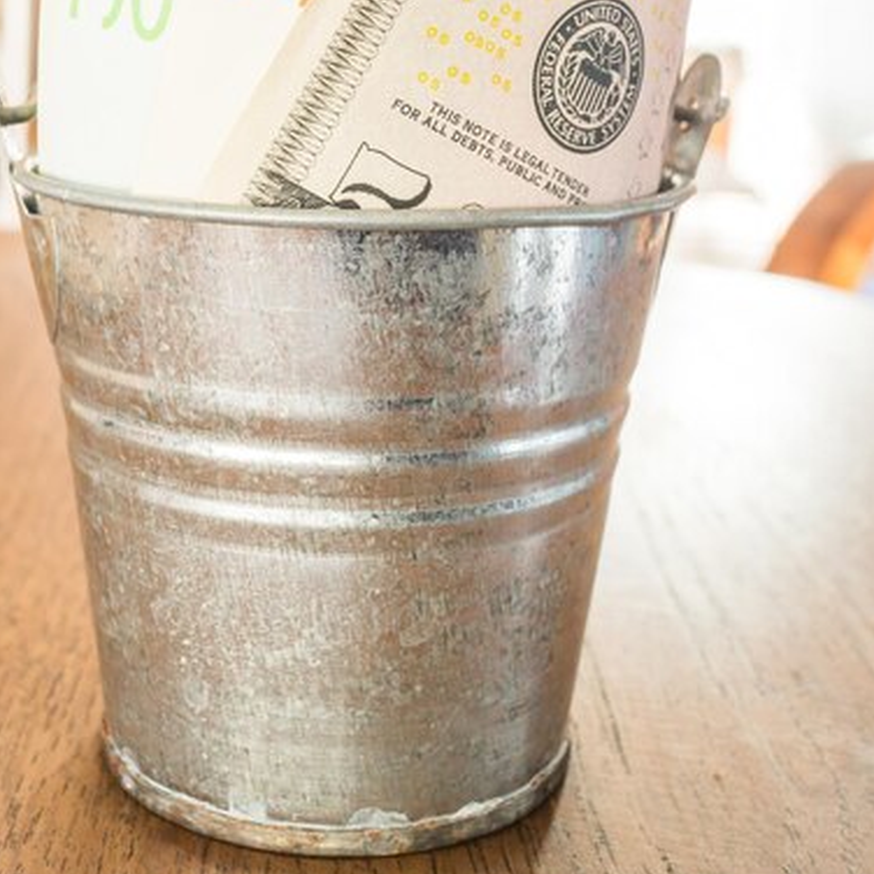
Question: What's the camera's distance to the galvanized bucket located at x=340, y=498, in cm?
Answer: 27.5 cm

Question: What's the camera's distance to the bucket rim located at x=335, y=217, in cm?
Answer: 26.1 cm

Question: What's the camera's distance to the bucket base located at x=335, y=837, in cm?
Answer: 27.8 cm

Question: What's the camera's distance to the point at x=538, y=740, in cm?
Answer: 29.2 cm

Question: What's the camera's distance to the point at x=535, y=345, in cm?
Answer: 27.7 cm

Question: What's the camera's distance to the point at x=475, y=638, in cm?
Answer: 28.1 cm

